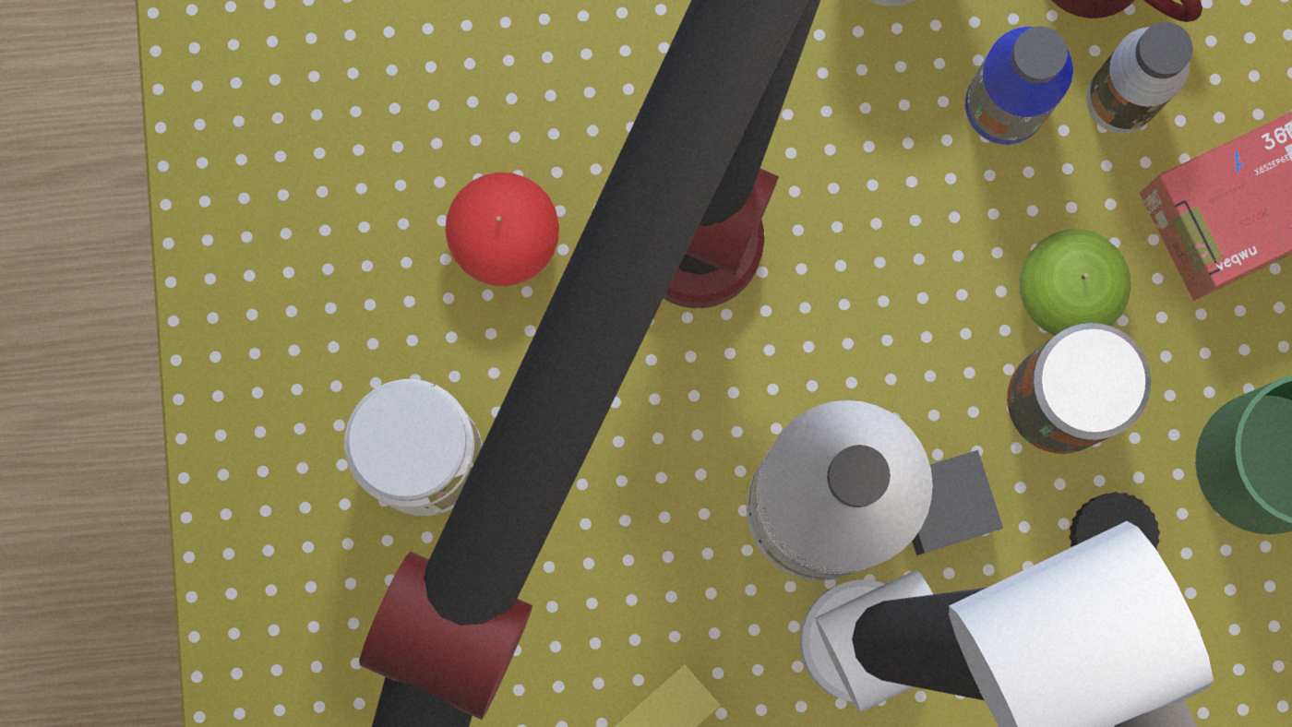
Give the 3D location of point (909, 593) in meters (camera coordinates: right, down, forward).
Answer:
(0.138, 0.121, 1.405)

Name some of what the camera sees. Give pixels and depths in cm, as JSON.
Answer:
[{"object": "bottle", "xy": [1019, 84], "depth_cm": 152.5}, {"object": "can", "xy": [1079, 388], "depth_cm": 150.7}]

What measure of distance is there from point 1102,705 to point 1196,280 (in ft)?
2.821

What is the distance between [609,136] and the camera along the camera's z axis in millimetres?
1646

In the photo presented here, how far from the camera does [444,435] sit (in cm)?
149.3

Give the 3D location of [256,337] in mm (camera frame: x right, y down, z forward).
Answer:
(-237, -16, 1633)

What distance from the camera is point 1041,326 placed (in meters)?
1.602

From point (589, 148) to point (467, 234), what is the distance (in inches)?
4.35

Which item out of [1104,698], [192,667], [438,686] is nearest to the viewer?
[1104,698]

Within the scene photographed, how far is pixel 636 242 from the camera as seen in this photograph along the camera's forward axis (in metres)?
1.201

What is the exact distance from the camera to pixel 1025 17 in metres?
1.654

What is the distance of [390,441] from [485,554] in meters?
0.244

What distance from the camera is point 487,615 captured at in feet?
4.193

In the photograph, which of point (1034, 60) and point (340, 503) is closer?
point (1034, 60)

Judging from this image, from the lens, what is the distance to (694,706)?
5.213ft

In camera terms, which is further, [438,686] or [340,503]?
[340,503]

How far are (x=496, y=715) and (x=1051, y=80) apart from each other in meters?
0.498

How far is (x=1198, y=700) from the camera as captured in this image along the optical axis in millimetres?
1610
